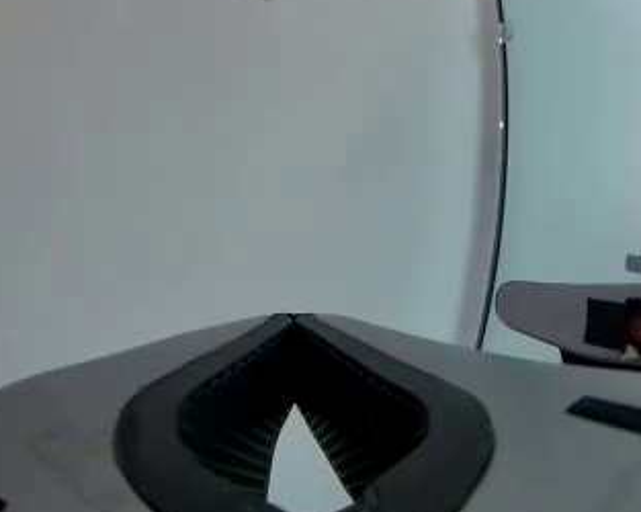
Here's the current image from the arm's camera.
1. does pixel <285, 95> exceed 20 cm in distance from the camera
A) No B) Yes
B
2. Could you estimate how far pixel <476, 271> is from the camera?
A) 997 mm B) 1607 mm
A
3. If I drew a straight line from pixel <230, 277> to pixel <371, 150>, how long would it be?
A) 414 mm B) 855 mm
A
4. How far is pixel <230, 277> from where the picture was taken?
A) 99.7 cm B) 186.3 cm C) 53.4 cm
C
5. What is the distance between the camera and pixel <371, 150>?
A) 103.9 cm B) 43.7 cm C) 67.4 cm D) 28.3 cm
C
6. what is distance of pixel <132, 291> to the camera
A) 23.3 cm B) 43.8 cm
B
